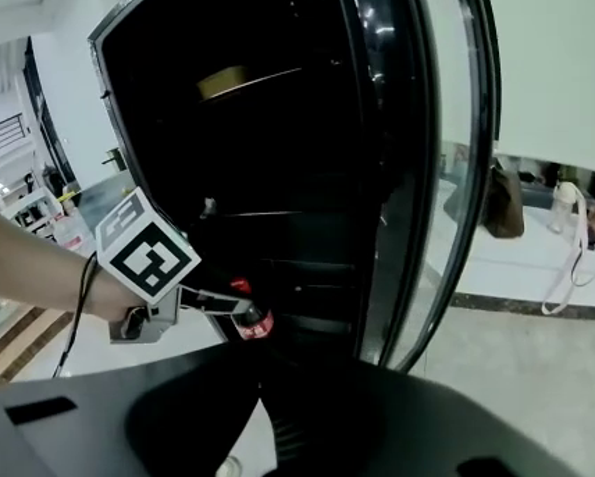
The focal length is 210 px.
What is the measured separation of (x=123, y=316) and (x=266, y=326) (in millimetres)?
202

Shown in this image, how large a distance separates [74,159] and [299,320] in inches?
137.85

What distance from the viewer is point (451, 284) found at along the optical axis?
538 mm

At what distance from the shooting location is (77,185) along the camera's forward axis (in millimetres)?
2372

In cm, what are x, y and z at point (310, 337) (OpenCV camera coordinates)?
(5.1, 32.7, 66.7)

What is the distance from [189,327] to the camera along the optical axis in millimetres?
943

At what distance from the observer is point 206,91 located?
1.038ft

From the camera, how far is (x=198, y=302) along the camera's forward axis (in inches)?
8.18

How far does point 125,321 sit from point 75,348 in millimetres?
1508

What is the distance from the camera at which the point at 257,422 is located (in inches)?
23.41

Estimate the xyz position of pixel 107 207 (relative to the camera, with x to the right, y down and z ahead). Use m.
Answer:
(-1.117, -0.186, 0.932)

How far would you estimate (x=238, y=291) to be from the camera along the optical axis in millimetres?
266

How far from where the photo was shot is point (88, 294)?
0.14 meters

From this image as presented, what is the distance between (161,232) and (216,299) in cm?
10.6

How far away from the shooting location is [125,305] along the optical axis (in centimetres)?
16.0

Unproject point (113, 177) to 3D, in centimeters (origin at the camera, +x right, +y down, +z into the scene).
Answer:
(-109.0, -37.7, 93.6)

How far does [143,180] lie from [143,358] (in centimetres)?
99.8

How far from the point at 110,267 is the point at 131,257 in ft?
0.06
